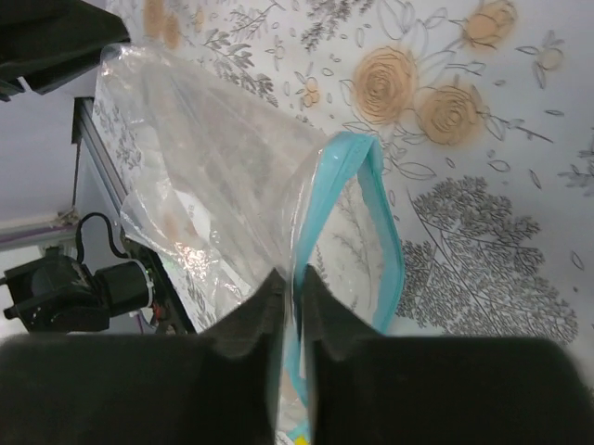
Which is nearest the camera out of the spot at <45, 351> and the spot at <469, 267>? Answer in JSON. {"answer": "spot at <45, 351>"}
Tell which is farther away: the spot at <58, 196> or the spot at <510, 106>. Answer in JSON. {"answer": "spot at <58, 196>"}
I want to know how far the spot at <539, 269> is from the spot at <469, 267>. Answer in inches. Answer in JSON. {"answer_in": 1.2}
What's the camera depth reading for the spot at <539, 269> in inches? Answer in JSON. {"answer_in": 6.1}
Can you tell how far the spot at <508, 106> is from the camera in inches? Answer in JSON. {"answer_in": 6.0}
